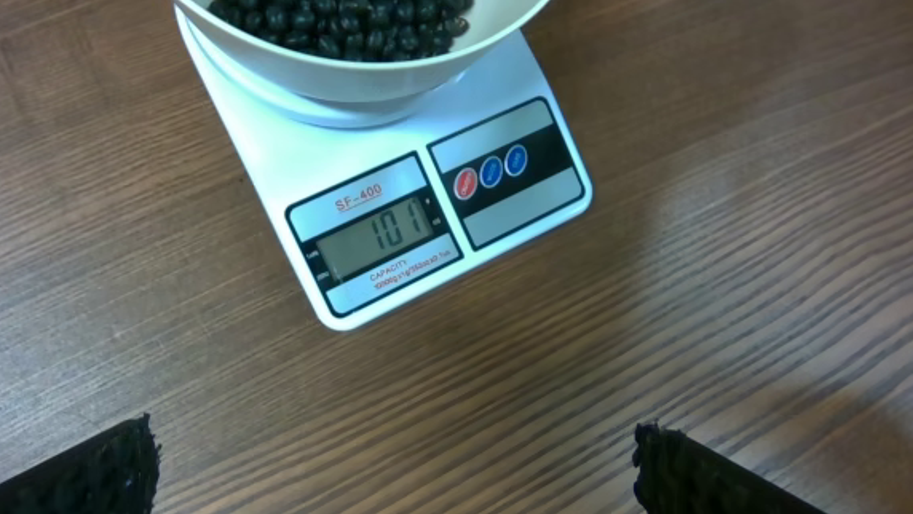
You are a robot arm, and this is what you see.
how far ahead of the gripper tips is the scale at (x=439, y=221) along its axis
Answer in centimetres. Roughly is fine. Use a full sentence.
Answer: Along the tool axis, the scale at (x=439, y=221) sits beyond the tool tip by 16 centimetres.
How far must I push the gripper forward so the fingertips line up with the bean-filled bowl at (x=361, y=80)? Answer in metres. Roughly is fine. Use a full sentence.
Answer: Looking down the gripper's axis, the fingertips are behind the bean-filled bowl at (x=361, y=80) by 0.11 metres.
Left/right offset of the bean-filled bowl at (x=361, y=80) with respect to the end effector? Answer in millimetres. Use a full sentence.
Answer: I need to move sideways to line up with the bean-filled bowl at (x=361, y=80), and the move is 15 millimetres to the left.
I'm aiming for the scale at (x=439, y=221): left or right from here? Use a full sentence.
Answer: For alignment with the scale at (x=439, y=221), the direction of travel is right.
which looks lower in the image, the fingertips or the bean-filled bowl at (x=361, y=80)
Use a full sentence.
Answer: In the image, the fingertips appear lower than the bean-filled bowl at (x=361, y=80).
